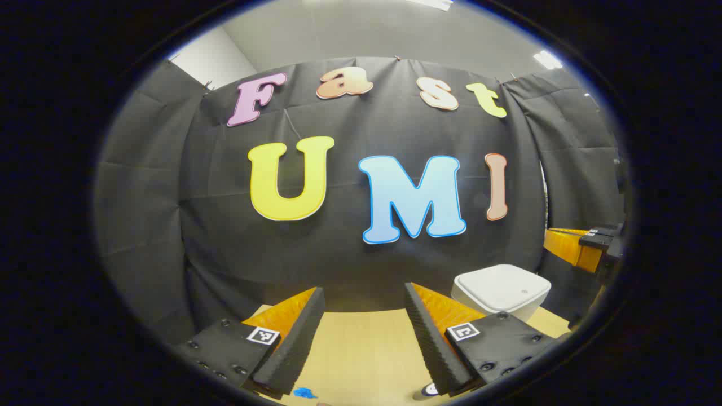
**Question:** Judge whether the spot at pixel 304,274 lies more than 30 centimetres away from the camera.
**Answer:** yes

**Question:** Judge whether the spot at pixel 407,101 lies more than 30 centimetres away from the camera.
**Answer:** yes

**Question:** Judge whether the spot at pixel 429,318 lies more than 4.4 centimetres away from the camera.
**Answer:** yes

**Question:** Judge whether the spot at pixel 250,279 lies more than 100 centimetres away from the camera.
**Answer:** no

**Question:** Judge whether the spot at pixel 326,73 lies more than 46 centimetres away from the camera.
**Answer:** yes

